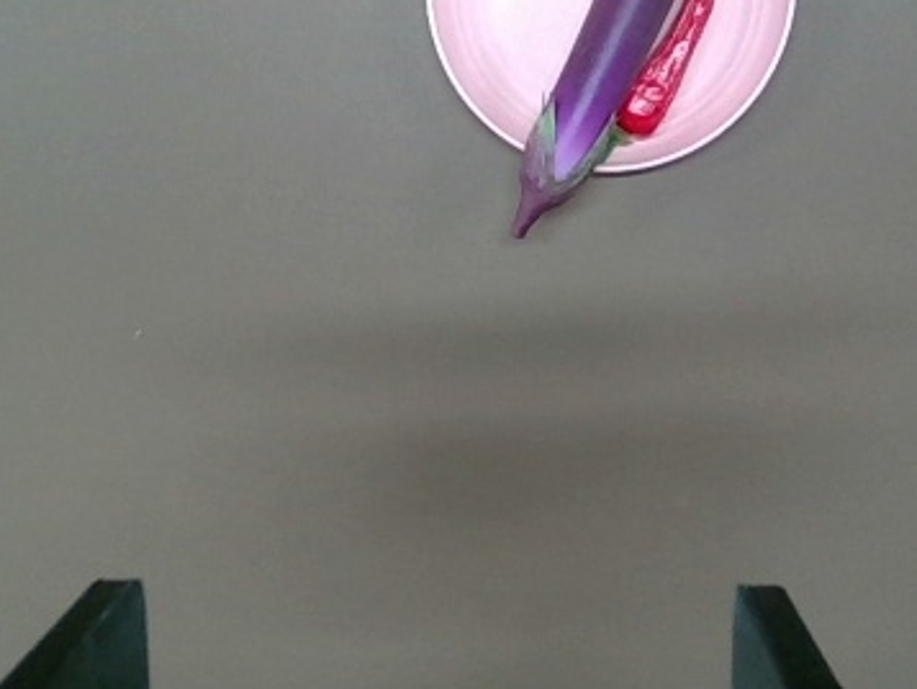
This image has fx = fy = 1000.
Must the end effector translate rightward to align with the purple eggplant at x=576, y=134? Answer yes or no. yes
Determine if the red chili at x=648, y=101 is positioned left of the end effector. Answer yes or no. no
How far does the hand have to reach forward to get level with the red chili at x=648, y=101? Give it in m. 0.378 meters
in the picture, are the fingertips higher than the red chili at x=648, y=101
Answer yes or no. no
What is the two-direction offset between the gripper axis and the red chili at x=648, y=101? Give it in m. 0.086 meters right, 0.098 meters up
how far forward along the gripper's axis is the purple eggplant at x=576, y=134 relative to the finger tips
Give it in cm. 34.8 centimeters
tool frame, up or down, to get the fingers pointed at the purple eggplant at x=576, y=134 up
